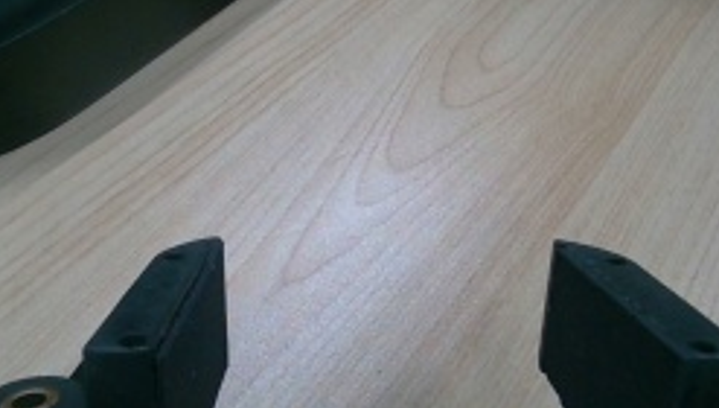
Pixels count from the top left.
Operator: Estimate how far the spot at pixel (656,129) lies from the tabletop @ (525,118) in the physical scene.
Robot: 1.4 inches
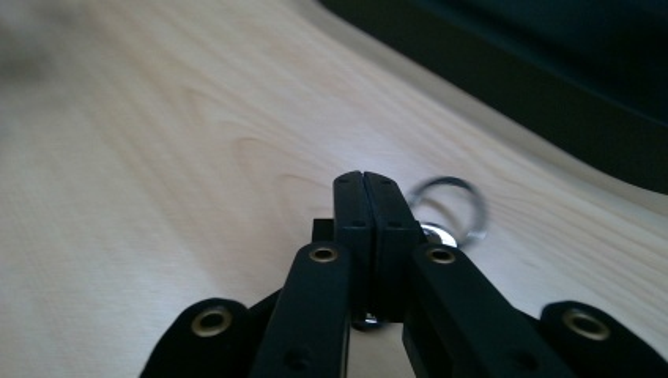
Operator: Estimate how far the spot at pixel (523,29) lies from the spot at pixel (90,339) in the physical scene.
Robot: 9.3 inches
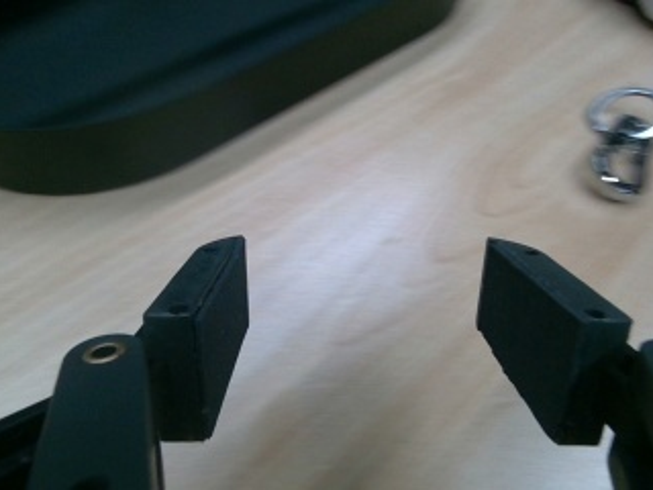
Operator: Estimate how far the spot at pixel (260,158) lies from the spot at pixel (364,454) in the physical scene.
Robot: 4.6 inches
